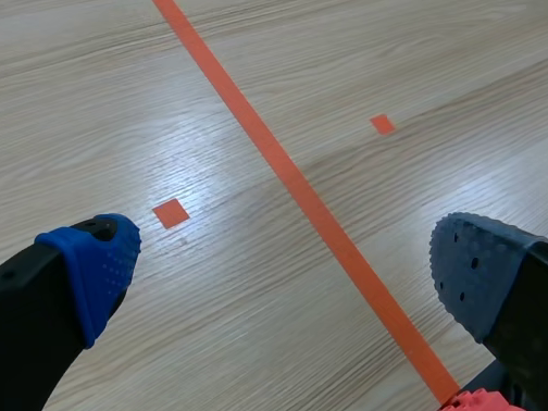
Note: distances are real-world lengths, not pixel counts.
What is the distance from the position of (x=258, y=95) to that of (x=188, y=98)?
0.064m

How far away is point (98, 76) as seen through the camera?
360 millimetres

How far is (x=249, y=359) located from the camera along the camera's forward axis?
10.77 inches

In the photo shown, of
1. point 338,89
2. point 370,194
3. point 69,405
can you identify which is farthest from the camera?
point 338,89

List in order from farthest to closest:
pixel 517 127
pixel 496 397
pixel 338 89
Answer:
pixel 517 127
pixel 338 89
pixel 496 397

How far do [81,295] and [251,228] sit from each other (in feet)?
0.761

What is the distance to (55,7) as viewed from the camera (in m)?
0.390

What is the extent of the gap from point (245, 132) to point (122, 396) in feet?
0.733

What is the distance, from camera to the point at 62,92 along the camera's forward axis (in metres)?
0.343

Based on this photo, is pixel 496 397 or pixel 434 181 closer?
pixel 496 397

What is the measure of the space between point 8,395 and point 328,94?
1.250ft

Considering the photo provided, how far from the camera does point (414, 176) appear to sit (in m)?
0.385

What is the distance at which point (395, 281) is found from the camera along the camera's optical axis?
1.074 ft

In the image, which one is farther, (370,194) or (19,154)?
(370,194)

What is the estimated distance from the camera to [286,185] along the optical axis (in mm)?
348

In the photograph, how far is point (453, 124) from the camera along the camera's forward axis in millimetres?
432

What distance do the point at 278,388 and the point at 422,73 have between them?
1.165 feet

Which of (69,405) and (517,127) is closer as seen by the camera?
(69,405)

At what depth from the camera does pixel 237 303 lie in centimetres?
29.0

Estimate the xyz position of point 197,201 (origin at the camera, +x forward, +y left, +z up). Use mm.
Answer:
(322, 58, 3)

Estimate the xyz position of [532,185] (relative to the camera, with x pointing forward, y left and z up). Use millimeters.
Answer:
(413, -243, 19)

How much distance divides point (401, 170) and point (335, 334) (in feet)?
0.545

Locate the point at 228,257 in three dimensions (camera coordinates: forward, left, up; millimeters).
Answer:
(305, 33, -37)
